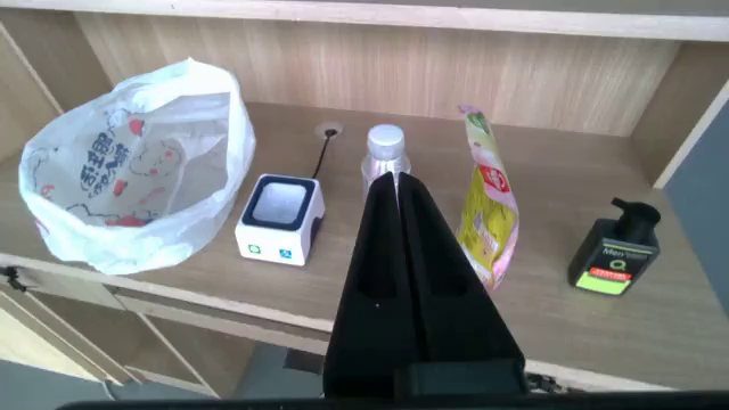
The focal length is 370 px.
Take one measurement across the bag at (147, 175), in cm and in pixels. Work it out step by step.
True size: about 26.1 cm
Endpoints: (106, 95), (188, 255)
Apparent size = sqrt((188 - 106)^2 + (255 - 95)^2) = 180 px
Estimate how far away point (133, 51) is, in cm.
78.3
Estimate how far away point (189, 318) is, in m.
0.577
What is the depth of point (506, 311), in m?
0.441
